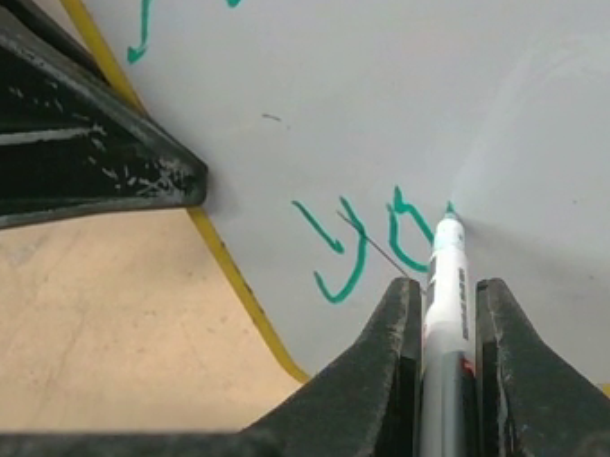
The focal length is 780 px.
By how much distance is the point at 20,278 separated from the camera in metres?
0.449

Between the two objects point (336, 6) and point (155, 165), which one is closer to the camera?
point (336, 6)

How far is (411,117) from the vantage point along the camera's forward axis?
198 millimetres

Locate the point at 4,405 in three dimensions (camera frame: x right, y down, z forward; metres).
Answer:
(-0.138, 0.084, 0.402)

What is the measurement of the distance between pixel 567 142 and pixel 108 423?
0.256 metres

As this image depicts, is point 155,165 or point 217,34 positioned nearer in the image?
point 217,34

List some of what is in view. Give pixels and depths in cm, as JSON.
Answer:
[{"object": "white marker", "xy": [447, 386], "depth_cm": 11.2}]

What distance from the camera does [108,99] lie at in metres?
0.217

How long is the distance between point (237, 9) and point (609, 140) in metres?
0.097

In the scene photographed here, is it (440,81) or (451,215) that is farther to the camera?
(451,215)

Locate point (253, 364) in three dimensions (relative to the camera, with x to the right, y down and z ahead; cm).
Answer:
(-2.0, 5.8, 34.2)

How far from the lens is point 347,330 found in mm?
266

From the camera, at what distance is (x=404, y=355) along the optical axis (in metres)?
0.117

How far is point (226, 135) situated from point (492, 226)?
79 millimetres

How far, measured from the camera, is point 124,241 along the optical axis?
0.424 meters

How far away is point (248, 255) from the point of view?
0.258m

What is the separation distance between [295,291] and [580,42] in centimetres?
13.1

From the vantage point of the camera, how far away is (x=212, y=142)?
0.231m
